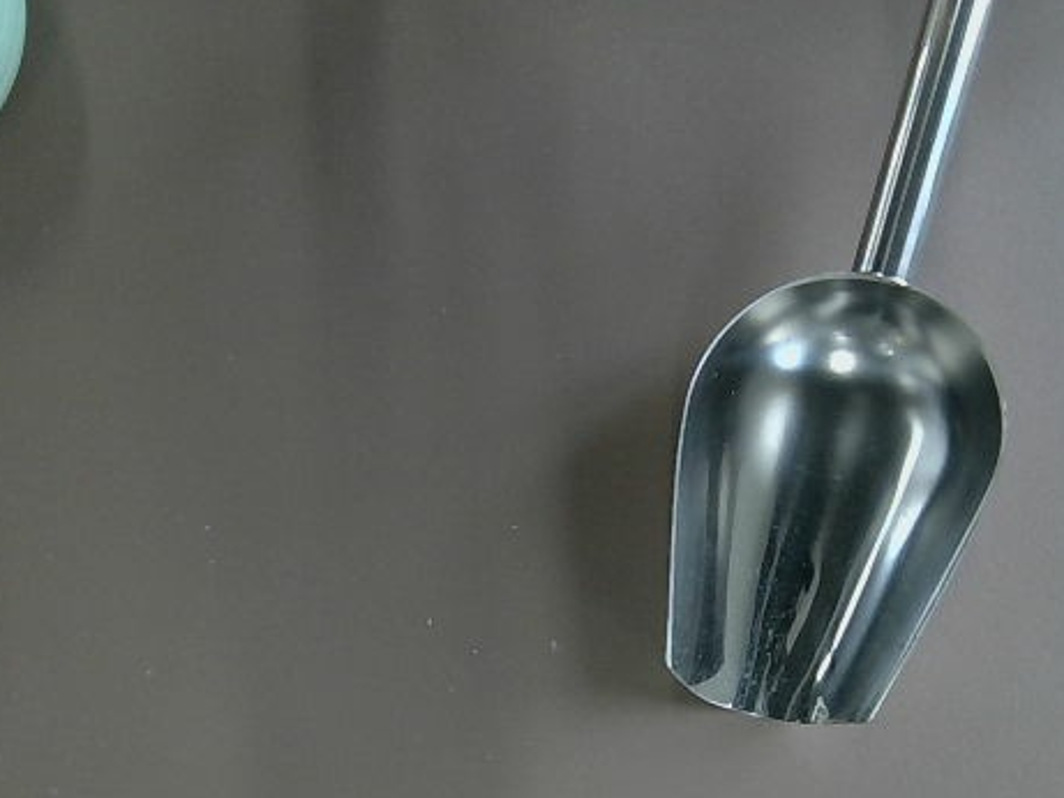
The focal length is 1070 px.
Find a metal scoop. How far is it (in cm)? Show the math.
Pixel: (841, 434)
Opposite edges: (721, 335), (989, 368)
Apparent span = sqrt((989 - 721)^2 + (368 - 335)^2) = 270 px
Actual span: about 8.1 cm
Distance = focal length * actual span / apparent span = 1070 * 8.1 / 270 = 32.1 cm
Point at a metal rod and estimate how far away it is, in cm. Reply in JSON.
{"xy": [942, 61], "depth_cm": 31.0}
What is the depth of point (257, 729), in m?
0.369
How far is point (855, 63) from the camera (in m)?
0.361
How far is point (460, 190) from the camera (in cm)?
36.4
